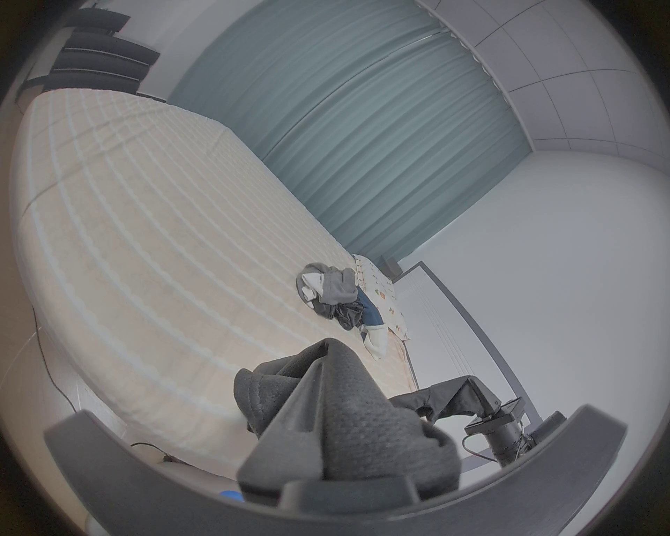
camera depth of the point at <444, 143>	135.2 cm
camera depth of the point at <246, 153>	106.1 cm
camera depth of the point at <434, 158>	142.8 cm
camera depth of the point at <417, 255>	170.9 cm
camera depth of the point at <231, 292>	37.0 cm
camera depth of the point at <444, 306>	103.5 cm
